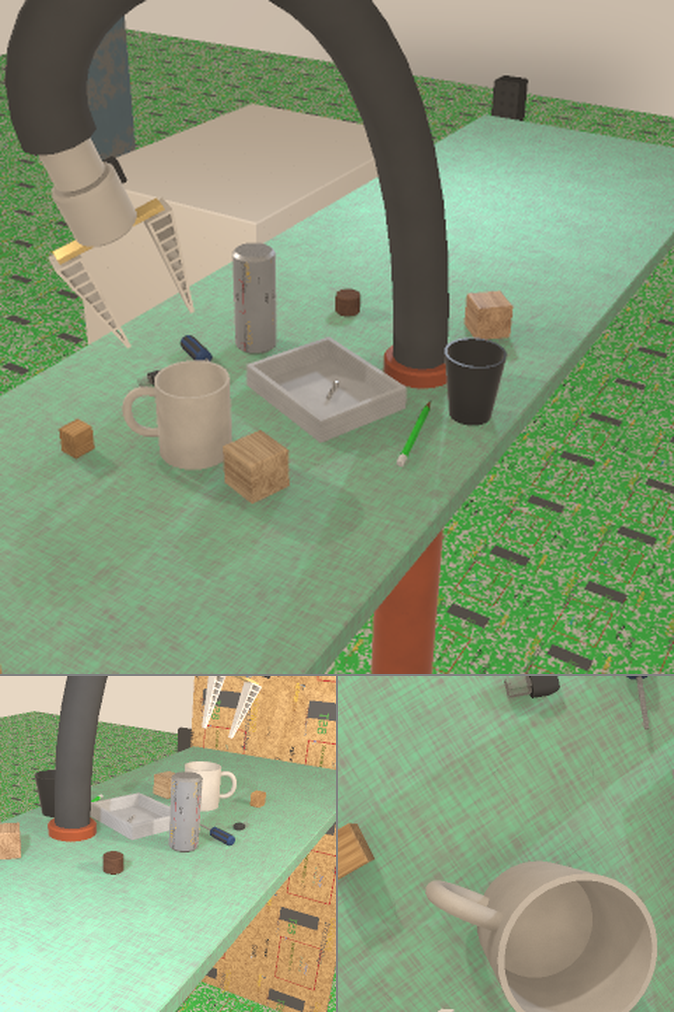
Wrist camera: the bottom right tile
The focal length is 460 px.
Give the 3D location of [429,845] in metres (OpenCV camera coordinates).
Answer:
(-0.047, 0.001, 0.278)

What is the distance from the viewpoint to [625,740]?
29.7 centimetres

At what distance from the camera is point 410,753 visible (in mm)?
274

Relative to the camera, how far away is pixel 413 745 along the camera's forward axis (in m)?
0.27

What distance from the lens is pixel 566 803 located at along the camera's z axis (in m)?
0.29

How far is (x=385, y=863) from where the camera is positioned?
0.898 feet

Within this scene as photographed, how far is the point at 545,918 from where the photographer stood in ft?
0.94

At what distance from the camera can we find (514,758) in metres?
0.28

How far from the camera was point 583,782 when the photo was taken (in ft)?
0.96

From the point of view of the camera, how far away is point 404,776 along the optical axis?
0.899 feet
